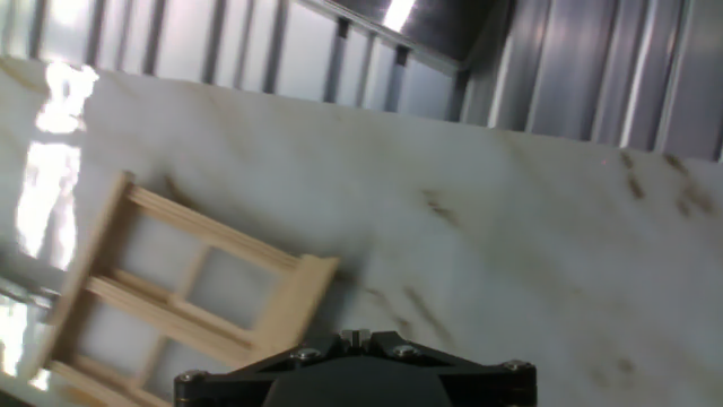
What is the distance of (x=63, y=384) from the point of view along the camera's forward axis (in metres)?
0.340

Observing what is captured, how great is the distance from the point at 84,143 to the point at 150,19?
9.1 centimetres

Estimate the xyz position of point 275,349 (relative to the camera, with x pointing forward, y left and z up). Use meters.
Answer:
(0.306, 0.054, -0.090)

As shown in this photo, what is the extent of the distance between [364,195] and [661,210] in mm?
179

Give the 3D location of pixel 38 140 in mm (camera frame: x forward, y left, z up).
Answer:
(336, 213, 38)

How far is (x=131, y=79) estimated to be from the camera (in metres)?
0.329

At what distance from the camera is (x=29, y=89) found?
1.099 feet

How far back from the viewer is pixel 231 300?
0.327 m

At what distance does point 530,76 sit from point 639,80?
65mm

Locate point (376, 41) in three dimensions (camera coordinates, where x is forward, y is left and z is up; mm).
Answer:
(319, -7, 98)

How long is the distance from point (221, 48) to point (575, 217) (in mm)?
245

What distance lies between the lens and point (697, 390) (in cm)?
30.9

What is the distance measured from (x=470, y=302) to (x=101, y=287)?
0.757 feet

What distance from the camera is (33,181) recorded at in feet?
1.105

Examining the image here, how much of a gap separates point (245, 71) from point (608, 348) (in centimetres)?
28.3

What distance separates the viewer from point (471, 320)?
0.319 meters

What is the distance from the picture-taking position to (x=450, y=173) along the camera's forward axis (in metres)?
0.316

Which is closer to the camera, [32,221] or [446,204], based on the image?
[446,204]

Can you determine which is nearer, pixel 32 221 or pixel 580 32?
pixel 580 32

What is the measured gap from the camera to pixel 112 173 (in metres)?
0.333
